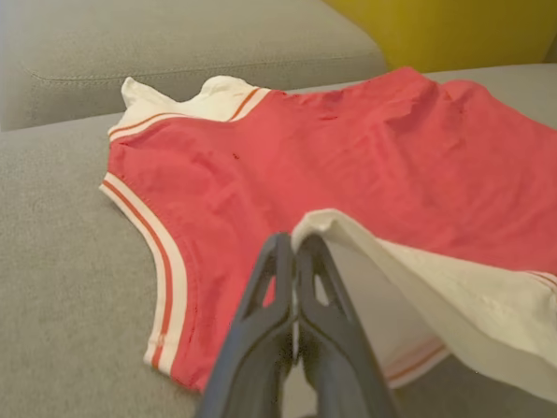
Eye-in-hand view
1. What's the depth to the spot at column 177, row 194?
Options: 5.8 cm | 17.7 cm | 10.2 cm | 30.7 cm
30.7 cm
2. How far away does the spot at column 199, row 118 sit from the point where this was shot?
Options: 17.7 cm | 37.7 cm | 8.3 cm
37.7 cm
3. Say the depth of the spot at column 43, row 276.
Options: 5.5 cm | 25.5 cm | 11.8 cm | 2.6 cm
25.5 cm
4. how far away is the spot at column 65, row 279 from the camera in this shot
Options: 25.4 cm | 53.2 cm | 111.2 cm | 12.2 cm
25.4 cm
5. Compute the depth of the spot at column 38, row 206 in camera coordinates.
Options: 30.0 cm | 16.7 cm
30.0 cm
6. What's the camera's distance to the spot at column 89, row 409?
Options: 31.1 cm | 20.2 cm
20.2 cm
